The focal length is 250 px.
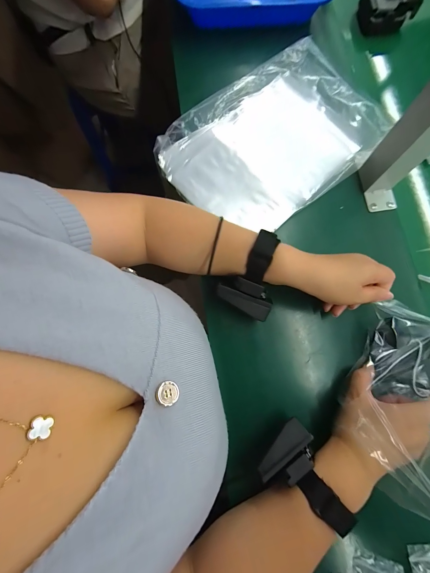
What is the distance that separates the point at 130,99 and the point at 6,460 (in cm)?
85.3

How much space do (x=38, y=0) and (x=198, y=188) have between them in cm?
60.4

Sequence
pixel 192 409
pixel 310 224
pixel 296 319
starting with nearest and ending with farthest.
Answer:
1. pixel 192 409
2. pixel 296 319
3. pixel 310 224

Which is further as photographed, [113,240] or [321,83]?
[321,83]

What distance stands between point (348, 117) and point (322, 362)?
38.0 cm

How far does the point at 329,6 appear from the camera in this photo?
18.56 inches

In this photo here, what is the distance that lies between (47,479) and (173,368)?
3.76 inches

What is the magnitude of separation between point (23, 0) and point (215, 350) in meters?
0.845

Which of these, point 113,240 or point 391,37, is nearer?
point 113,240

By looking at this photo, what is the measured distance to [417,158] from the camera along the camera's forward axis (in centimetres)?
30.2

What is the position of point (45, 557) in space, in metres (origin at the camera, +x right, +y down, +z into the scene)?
(-0.085, 0.135, 0.124)

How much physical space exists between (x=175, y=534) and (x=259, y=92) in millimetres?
560

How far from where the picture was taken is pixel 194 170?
0.377 meters

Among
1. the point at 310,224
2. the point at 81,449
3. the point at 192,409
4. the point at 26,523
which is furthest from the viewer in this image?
the point at 310,224

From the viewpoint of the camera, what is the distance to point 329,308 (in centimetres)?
31.4

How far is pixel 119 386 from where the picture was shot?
18.8cm

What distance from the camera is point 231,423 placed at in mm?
313

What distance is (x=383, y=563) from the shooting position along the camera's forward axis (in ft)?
0.894

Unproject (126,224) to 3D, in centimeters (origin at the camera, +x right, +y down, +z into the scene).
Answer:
(-10.0, -7.0, 27.9)

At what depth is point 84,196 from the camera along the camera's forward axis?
0.259 metres

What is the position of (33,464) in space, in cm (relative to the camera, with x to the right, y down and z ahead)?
(-10.4, 10.2, 14.2)

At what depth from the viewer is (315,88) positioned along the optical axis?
0.411 meters

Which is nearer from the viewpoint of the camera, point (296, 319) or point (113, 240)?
point (113, 240)
